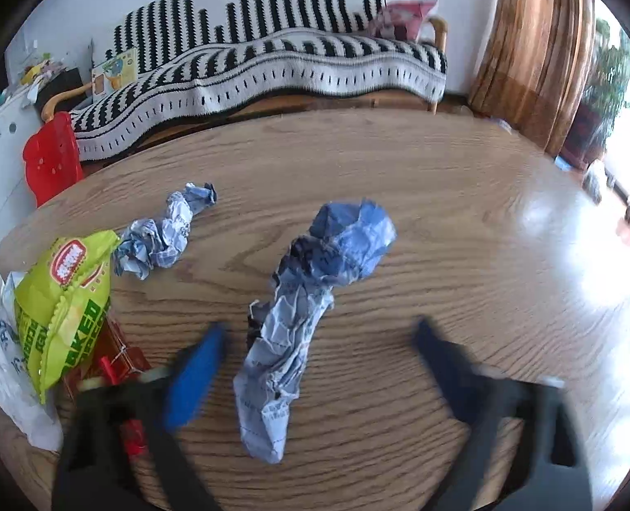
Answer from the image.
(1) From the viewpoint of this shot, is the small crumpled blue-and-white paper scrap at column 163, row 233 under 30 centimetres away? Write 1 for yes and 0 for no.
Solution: 1
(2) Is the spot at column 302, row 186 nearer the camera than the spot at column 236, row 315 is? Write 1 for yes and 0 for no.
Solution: 0
